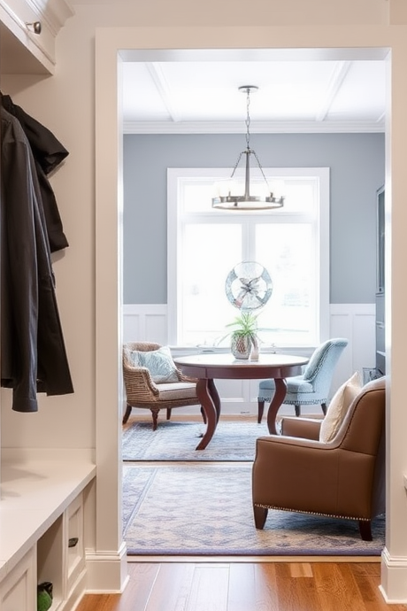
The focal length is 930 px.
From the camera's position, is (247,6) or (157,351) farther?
(157,351)

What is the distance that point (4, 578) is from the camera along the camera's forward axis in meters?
2.49

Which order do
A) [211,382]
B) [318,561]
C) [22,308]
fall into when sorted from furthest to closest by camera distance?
1. [211,382]
2. [318,561]
3. [22,308]

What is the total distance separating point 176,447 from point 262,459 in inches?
92.4

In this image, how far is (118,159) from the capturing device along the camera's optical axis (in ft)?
12.3

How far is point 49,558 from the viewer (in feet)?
10.8

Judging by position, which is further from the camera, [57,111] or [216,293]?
[216,293]

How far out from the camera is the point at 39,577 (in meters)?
3.30

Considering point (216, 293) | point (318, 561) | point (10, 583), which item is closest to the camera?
point (10, 583)

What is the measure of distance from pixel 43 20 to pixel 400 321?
1.79 metres

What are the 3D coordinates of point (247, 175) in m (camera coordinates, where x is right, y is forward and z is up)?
(0.33, 7.09, 0.97)

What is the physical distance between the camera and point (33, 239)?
11.2 feet

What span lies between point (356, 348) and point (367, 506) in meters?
4.10

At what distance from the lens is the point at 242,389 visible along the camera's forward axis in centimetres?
841

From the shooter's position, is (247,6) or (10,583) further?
(247,6)

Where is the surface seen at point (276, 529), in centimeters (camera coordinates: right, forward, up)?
(37, 460, -113)

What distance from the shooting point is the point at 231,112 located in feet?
25.8

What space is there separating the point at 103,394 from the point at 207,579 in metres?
0.91

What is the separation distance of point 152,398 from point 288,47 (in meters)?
4.16

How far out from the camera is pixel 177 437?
7.23 metres

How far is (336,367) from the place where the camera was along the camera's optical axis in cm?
816

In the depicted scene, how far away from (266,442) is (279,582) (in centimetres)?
91

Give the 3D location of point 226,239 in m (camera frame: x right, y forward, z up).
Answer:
(0.22, 8.62, 0.60)
